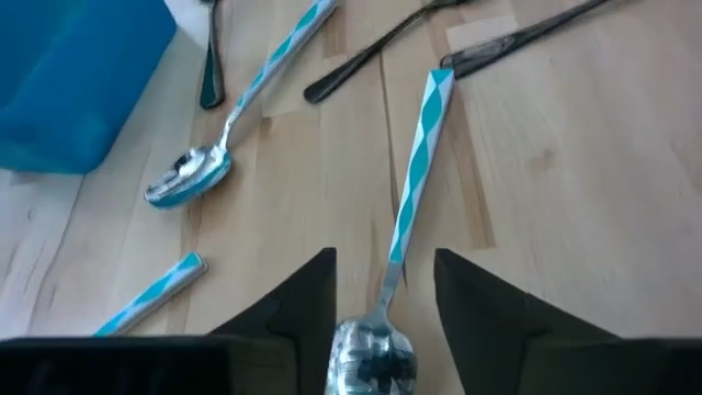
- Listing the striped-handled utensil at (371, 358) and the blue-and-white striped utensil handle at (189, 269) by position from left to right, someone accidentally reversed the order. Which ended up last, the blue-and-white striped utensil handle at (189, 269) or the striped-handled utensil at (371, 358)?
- The blue-and-white striped utensil handle.
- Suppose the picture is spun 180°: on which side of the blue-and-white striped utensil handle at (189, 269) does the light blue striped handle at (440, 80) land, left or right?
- Left.
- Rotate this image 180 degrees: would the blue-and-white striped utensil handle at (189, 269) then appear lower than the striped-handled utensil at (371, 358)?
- Yes.
